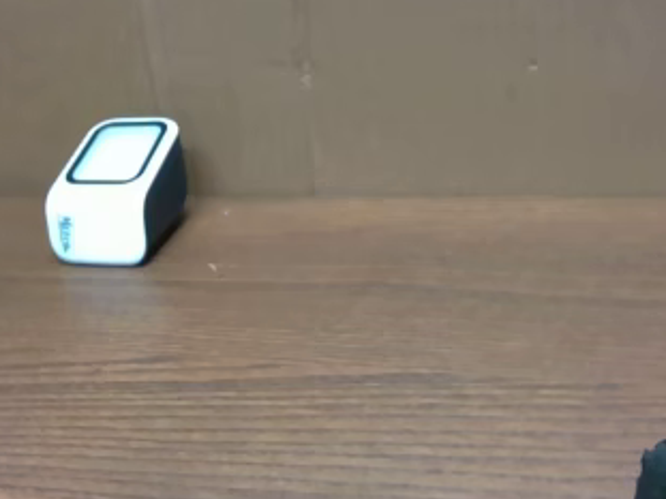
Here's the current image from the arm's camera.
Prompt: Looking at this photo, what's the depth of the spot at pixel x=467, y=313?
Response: The distance from the camera to the spot at pixel x=467, y=313 comes out to 18.2 inches.

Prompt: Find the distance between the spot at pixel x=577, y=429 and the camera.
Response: The camera is separated from the spot at pixel x=577, y=429 by 14.2 inches.

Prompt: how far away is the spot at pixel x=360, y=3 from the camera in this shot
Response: The spot at pixel x=360, y=3 has a depth from the camera of 22.5 inches.

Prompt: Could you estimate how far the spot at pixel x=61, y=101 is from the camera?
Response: The spot at pixel x=61, y=101 appears at a camera distance of 26.9 inches.

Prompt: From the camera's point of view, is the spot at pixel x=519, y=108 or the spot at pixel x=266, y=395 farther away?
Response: Comparing the spot at pixel x=519, y=108 and the spot at pixel x=266, y=395, the more distant object is the spot at pixel x=519, y=108.

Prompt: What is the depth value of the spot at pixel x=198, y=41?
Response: The estimated depth of the spot at pixel x=198, y=41 from the camera is 24.4 inches.

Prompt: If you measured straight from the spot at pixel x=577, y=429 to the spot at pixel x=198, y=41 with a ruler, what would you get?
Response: From the spot at pixel x=577, y=429 to the spot at pixel x=198, y=41 it is 17.8 inches.

